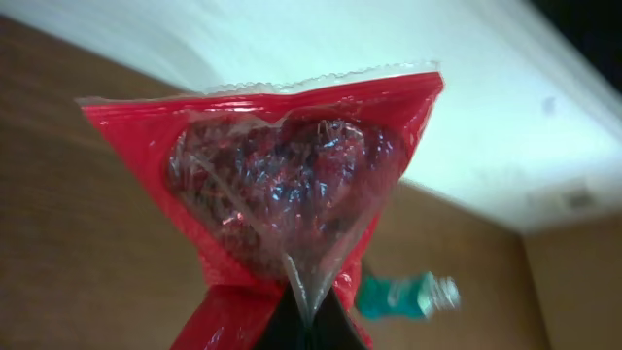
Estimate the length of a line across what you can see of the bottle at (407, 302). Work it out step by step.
Actual size ≈ 5.6 cm
Endpoints: (407, 279), (407, 316)
Size in the image = 316 - 279 = 37 px
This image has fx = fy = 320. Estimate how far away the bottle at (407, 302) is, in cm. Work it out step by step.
Depth = focal length * actual size / size in the image = 320 * 5.6 / 37 = 48.4 cm
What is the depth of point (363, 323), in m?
0.563
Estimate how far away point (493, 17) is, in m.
0.400
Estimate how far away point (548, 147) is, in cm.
63.5
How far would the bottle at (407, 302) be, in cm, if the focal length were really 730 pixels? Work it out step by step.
Depth = focal length * actual size / size in the image = 730 * 5.6 / 37 = 110.5 cm
